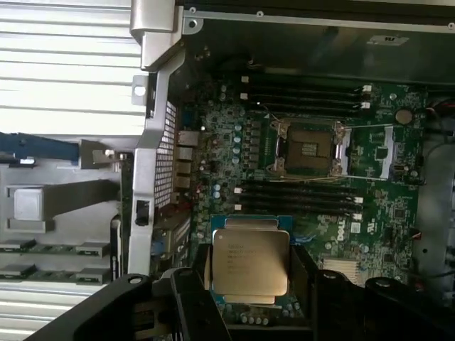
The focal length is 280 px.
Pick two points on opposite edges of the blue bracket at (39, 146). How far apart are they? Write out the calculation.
Real span: about 2.1 cm
Edge pixels: (38, 157), (40, 137)
Span in the image = sqrt((40 - 38)^2 + (157 - 137)^2) = 20 px
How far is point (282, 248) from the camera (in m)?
0.14
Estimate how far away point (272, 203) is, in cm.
35.9
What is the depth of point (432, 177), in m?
0.36
